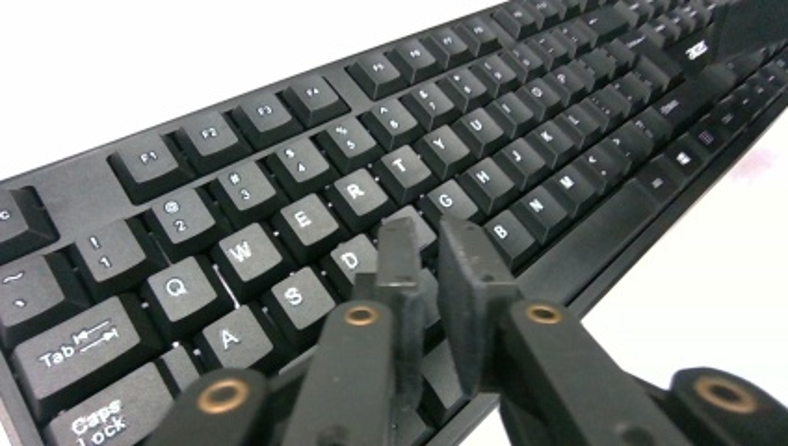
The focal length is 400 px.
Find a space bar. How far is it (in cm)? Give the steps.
Position in the image: (560, 274)
Endpoints: (572, 230), (605, 266)
Size in the image = sqrt((605 - 572)^2 + (266 - 230)^2) = 49 px
Real size ≈ 1.6 cm
Depth = focal length * real size / size in the image = 400 * 1.6 / 49 = 13.1 cm
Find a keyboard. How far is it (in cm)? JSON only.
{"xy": [591, 116], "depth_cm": 16.9}
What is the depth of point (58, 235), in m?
0.10
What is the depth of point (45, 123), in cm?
13.6
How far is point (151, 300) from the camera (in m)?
0.10
